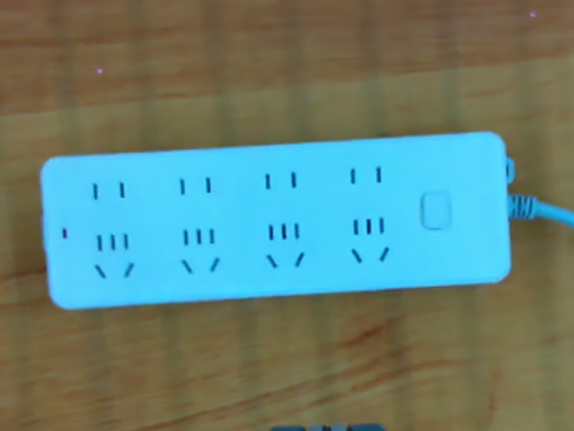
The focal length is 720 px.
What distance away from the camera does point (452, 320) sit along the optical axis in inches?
14.86

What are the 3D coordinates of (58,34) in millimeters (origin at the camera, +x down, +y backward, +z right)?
(-92, -387, -117)

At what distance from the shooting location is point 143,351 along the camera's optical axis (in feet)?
1.263

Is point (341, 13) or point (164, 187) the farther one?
point (341, 13)

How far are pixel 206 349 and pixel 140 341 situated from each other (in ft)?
0.114

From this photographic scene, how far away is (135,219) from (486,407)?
0.675 feet

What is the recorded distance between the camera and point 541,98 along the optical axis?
14.77 inches

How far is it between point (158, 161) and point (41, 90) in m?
0.081

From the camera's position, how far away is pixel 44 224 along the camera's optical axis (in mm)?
359

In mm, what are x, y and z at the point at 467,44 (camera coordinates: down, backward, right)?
(-89, -377, 93)

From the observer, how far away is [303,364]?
0.381 meters

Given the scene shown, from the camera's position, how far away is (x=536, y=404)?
0.375 m

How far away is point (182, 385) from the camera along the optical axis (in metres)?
0.384

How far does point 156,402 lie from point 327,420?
0.091 metres

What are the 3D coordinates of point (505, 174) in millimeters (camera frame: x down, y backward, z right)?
(-20, -352, 107)

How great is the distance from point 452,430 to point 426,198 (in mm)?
127

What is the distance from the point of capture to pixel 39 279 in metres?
0.388

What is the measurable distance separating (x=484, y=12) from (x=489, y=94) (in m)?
0.042

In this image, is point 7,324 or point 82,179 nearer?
point 82,179

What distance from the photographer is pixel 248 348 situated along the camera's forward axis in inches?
15.06

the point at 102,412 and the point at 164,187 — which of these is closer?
the point at 164,187
